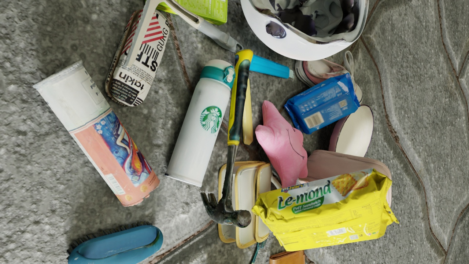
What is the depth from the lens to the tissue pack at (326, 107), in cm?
76.3
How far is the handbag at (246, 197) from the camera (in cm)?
69.5
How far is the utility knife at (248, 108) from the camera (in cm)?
69.0
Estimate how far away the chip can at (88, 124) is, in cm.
49.3
